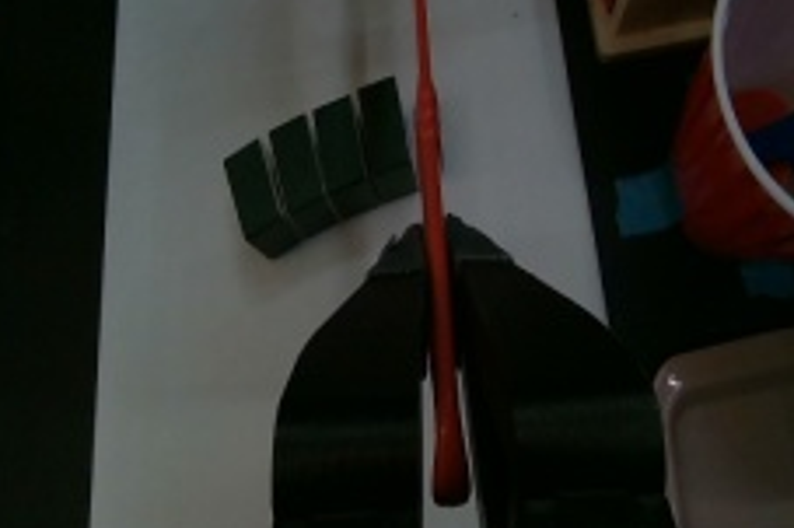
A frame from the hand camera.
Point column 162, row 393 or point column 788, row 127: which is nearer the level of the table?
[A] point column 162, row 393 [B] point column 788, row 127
[A]
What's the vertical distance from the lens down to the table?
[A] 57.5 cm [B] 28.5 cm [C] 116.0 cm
[B]
